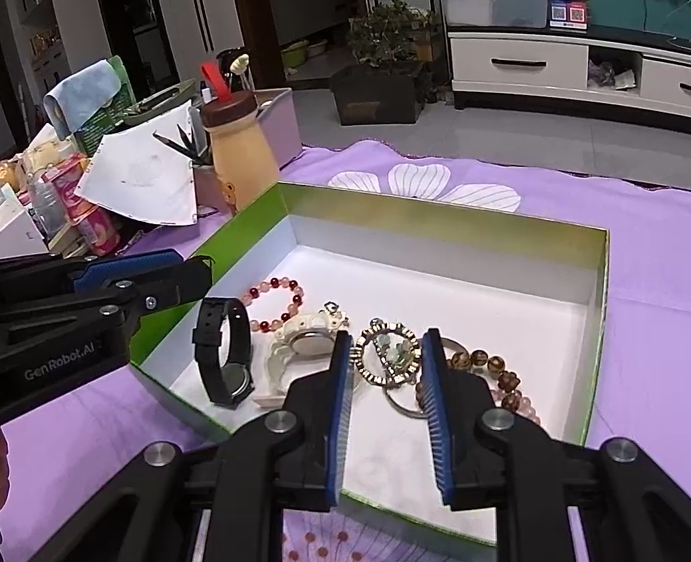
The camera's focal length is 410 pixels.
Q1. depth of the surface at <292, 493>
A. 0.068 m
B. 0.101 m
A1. A. 0.068 m

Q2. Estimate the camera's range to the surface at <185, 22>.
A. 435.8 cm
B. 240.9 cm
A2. B. 240.9 cm

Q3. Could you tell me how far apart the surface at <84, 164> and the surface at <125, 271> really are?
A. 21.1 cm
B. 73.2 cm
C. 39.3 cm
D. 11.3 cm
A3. C. 39.3 cm

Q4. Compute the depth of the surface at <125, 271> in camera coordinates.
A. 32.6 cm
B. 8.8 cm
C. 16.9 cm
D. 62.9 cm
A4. C. 16.9 cm

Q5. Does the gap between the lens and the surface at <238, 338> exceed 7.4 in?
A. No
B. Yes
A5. B. Yes

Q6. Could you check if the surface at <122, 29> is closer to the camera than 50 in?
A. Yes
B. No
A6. B. No

